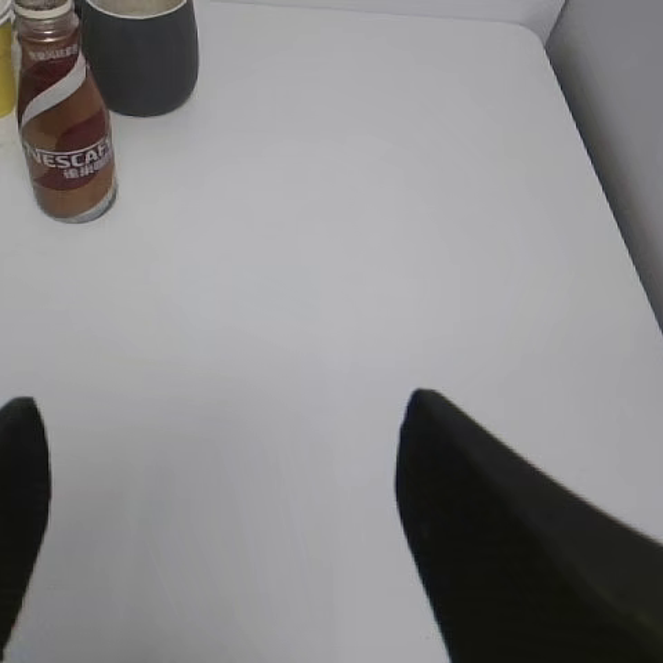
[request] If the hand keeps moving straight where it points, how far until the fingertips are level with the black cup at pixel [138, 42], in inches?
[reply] ~16.2 inches.
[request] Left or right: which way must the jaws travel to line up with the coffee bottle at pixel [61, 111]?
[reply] Left.
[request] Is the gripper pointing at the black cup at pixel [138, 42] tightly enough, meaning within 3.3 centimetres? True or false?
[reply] False.
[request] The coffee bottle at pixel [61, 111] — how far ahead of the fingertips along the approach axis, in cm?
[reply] ~30.4 centimetres.
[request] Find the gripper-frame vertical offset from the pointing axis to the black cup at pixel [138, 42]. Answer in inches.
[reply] 1.7 inches up.
